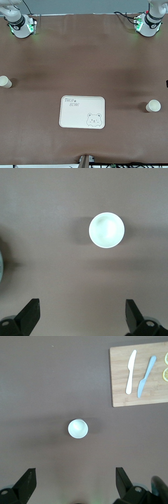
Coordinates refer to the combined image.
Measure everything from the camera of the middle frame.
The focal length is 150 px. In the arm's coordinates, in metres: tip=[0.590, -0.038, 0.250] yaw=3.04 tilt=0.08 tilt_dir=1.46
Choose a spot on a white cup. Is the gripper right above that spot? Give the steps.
White cup: at (106, 230)
Where the gripper would land: (88, 258)
Error right in the image: about 0.051 m
Error up in the image: about 0.078 m
Image right, in the arm's axes = (cos(yaw), sin(yaw)) = (cos(3.04), sin(3.04)) = (-0.995, 0.101)
Image up, in the arm's axes = (-sin(yaw), cos(yaw)) = (-0.101, -0.995)
Move = error right * image right + error up * image up = 0.051 * (-0.995, 0.101) + 0.078 * (-0.101, -0.995) = (-0.059, -0.072) m
Target = tip + move = (0.590, -0.038) + (-0.059, -0.072) = (0.531, -0.110) m
Length of the move = sqrt((-0.059)^2 + (-0.072)^2) = 0.093 m
Lined up (within 0.02 m)? 0.093 >= 0.02, so no
